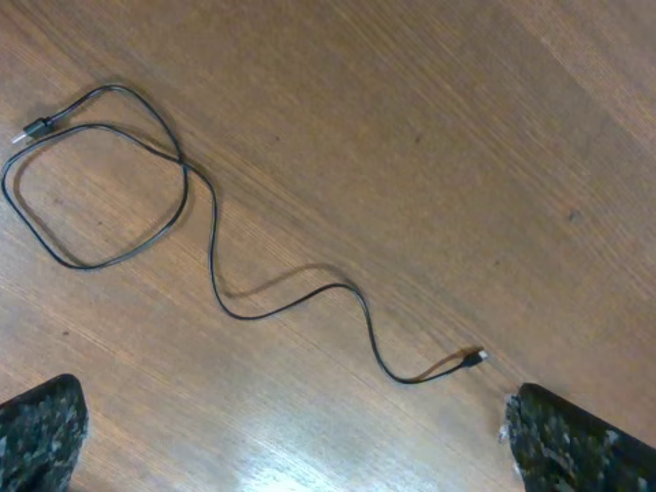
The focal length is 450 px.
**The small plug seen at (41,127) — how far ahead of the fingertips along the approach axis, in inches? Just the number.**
11.1

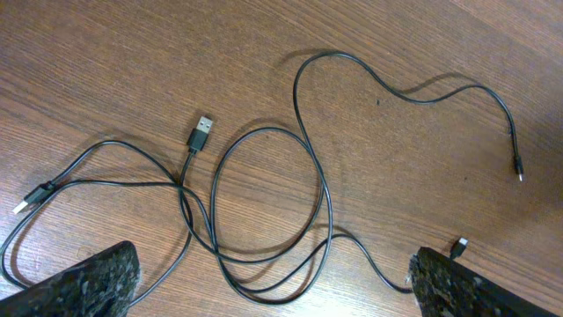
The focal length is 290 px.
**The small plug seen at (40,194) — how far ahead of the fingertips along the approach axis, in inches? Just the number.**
5.0

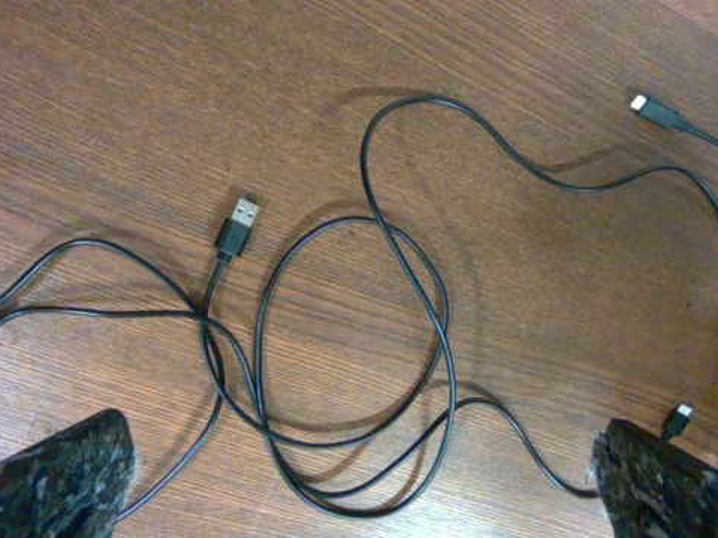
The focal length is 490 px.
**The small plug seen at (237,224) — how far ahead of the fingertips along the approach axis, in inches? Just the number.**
6.8

